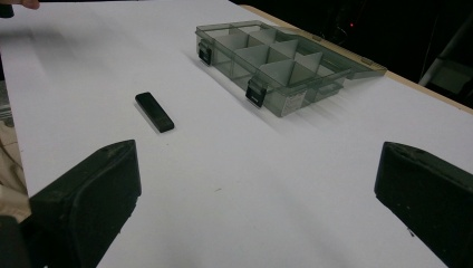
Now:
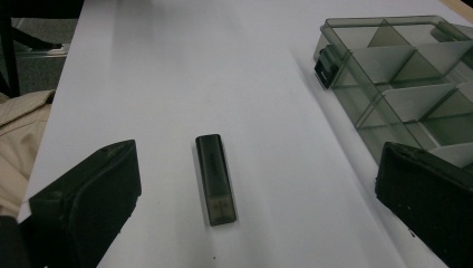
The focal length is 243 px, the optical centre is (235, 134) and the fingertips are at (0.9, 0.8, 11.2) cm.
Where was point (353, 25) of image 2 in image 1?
[214, 29]
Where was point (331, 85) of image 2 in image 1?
[211, 62]
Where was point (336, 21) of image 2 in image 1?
[204, 27]
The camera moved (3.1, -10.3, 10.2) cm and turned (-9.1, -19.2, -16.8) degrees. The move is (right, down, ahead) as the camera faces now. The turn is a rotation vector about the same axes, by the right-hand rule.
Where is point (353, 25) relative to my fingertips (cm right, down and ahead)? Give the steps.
Same point in image 1: (214, 29)
Lens distortion: small
Corrected for the turn = (214, 29) rotated by (9.1, 19.2, 16.8) degrees = (340, -17)
Disparity in y = -17 - 25 = -42 px
Pixels from centre = -17 - 134 = -151 px
Depth = (focal length * move down - pixels from centre * move ahead) / disparity = (243 * (-10.3) - (-151) * 10.2) / (-42) = (-2502.9 - (-1540.2)) / (-42) = -962.7 / (-42) = 22.9 cm
Right of the camera ≈ 11.2 cm
Down from the camera ≈ -10.4 cm
Offset = (right, down, depth) - fingertips = (11.2, -10.4, 22.9) - (0.9, 0.8, 11.2) = (10.3, -11.2, 11.7) cm
Between the fingers? no
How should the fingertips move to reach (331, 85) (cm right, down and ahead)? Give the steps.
Same point in image 1: (211, 62)
Lens distortion: small
Corrected for the turn = (211, 62) rotated by (9.1, 19.2, 16.8) degrees = (324, 22)
Disparity in y = 22 - 85 = -63 px
Pixels from centre = 22 - 134 = -112 px
Depth = (focal length * move down - pixels from centre * move ahead) / disparity = (243 * (-10.3) - (-112) * 10.2) / (-63) = (-2502.9 - (-1142.4)) / (-63) = -1360.5 / (-63) = 21.6 cm
Right of the camera = (x - centre x) * depth / focal length = (331 - 235) * 21.6 / 243 = 8.5 cm
Down from the camera = (y - centre y) * depth / focal length = (85 - 134) * 21.6 / 243 = -4.4 cm
Offset = (right, down, depth) - fingertips = (8.5, -4.4, 21.6) - (0.9, 0.8, 11.2) = (7.6, -5.2, 10.4) cm
Between the fingers? no
